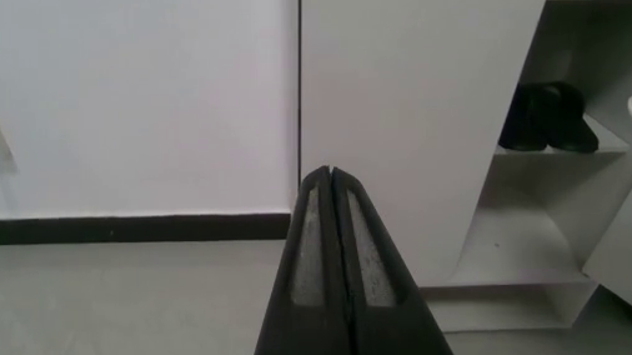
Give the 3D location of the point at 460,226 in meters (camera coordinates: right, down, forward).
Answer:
(0.190, 0.066, 0.549)

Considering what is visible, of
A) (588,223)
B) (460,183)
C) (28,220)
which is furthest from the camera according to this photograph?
(28,220)

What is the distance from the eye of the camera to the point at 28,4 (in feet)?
1.895

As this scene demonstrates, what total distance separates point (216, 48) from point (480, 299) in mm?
616

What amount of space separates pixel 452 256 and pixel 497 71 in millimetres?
268

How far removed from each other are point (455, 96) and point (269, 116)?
0.350m

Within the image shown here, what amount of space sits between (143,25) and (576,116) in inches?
25.14

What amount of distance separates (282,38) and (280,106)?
114 mm

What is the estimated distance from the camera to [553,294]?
72.0 centimetres

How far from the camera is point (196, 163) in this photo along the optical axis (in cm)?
74.4

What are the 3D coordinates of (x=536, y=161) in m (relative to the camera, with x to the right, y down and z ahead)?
(0.404, -0.028, 0.772)

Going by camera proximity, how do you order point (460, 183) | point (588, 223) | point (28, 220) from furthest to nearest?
point (28, 220) > point (588, 223) > point (460, 183)

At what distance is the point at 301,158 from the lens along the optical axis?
1.482ft

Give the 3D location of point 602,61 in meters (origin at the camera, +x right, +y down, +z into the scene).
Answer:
(0.413, -0.166, 0.617)

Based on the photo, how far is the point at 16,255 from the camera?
796 mm

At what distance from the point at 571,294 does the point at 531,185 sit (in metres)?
0.209

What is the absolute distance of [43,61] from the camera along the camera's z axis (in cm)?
62.2

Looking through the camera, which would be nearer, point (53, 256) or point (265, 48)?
point (265, 48)

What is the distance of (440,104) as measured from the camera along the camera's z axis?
0.438 m

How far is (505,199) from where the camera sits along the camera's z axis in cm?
77.1

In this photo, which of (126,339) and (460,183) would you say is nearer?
(460,183)

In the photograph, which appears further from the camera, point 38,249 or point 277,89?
point 38,249

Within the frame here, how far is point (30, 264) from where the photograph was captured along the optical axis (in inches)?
30.70
